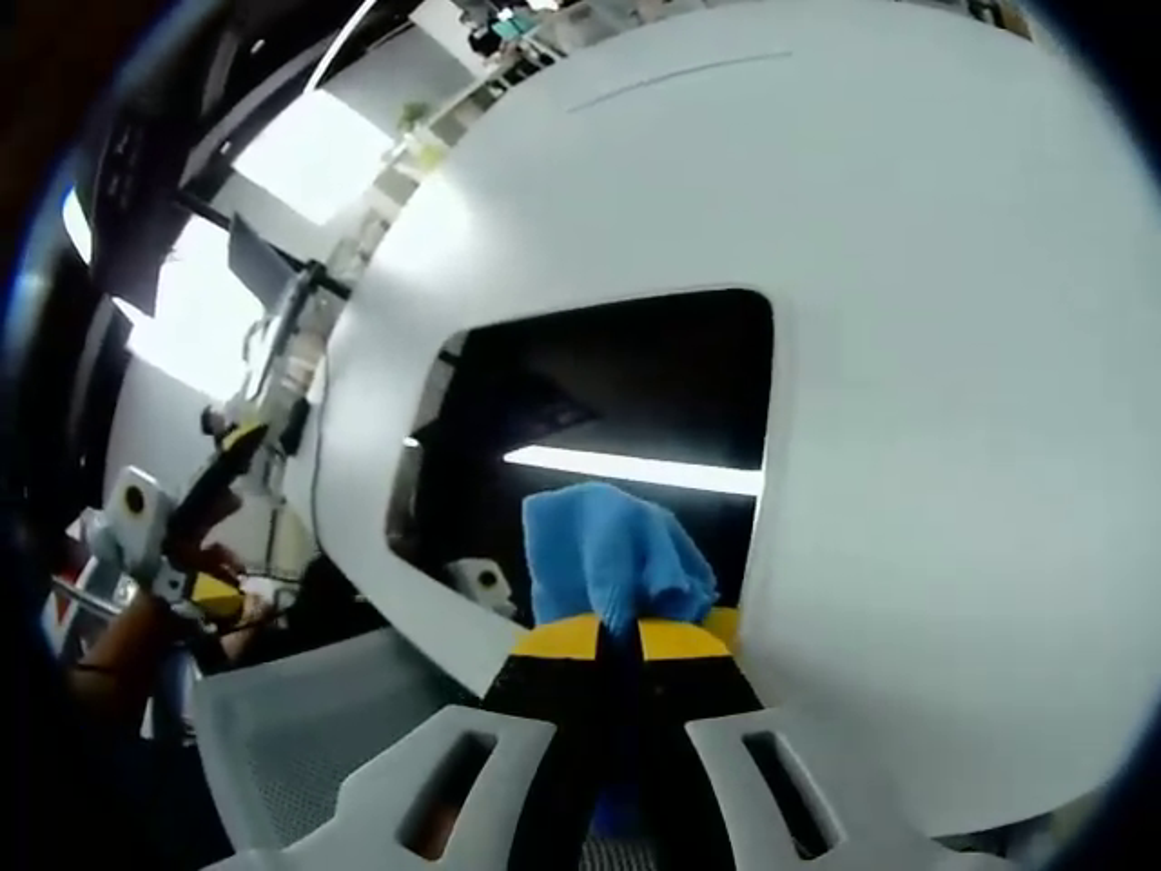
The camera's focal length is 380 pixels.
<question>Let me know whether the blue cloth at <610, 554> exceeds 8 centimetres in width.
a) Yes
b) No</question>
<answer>b</answer>
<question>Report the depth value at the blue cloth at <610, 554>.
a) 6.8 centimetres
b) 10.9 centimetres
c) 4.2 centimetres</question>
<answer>b</answer>
